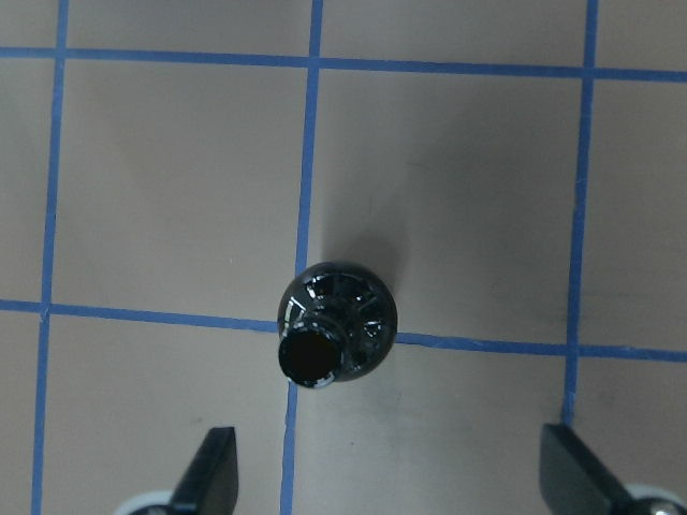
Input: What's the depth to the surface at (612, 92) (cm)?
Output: roughly 42.8 cm
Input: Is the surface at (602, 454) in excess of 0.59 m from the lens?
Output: nope
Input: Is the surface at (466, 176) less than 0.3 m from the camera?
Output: nope
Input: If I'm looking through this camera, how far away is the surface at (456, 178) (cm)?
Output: roughly 43.7 cm
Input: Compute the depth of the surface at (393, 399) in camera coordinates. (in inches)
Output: roughly 17.4 in
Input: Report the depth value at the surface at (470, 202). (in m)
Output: roughly 0.437 m
